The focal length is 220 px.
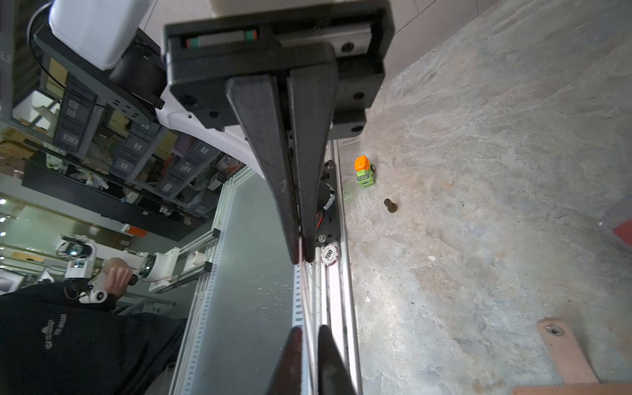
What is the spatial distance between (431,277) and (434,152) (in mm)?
199

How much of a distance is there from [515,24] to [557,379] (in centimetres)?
48.7

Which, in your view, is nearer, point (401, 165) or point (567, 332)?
point (567, 332)

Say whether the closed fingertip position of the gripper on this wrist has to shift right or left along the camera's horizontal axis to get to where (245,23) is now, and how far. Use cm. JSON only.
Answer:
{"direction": "left", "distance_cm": 2.3}

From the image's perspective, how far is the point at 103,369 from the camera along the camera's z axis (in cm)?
64.8

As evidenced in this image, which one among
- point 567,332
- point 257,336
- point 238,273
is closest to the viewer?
point 567,332

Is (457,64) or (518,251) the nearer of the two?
(518,251)

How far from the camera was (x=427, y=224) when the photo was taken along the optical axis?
0.337 metres

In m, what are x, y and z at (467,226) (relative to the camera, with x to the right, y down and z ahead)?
(0.219, 0.022, 0.301)

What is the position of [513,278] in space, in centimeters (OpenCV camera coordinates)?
(23.5, 7.2, 25.0)

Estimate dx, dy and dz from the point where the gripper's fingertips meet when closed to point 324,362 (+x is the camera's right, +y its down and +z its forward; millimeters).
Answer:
(5, -4, -23)

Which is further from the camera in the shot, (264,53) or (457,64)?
(457,64)

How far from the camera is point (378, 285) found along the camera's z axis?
35.0cm

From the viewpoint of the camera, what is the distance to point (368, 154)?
1.573ft

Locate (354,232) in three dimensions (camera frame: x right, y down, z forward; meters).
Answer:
(0.090, 0.042, 0.422)

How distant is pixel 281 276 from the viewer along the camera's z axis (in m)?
0.499

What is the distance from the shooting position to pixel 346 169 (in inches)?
19.96

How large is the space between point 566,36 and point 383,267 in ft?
1.325

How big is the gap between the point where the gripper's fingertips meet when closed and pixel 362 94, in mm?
108

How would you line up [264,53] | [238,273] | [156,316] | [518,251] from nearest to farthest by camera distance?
[264,53]
[518,251]
[238,273]
[156,316]

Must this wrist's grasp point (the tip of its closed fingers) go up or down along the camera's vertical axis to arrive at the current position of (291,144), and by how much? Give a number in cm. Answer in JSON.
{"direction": "up", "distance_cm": 8.0}

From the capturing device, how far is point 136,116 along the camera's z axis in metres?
0.306

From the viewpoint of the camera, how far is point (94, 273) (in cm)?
74.7

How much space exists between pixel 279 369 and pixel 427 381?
285 mm

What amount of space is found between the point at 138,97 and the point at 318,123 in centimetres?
34.3

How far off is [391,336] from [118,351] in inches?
33.60

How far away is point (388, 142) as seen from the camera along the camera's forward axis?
0.455m
